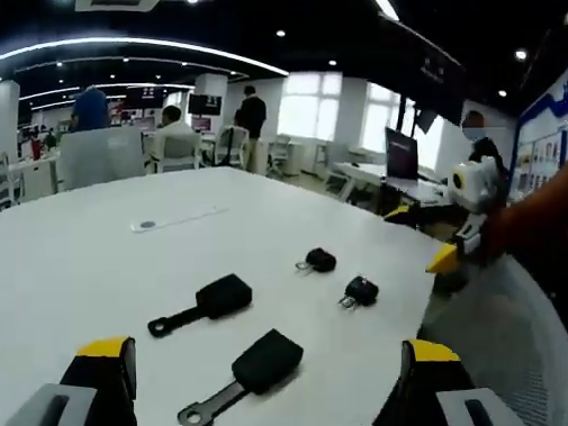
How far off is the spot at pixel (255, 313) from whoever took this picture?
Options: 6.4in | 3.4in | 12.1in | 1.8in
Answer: 12.1in
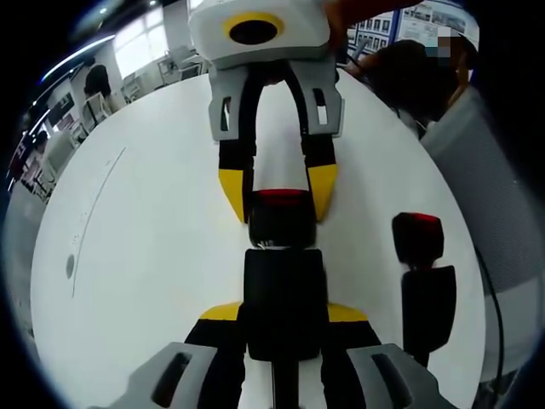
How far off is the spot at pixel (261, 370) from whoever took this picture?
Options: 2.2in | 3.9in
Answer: 3.9in
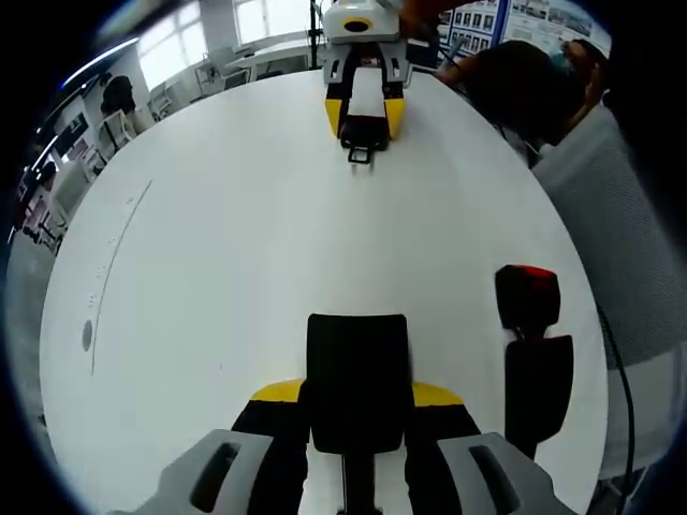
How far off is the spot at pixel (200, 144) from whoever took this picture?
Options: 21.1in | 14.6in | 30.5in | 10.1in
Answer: 10.1in
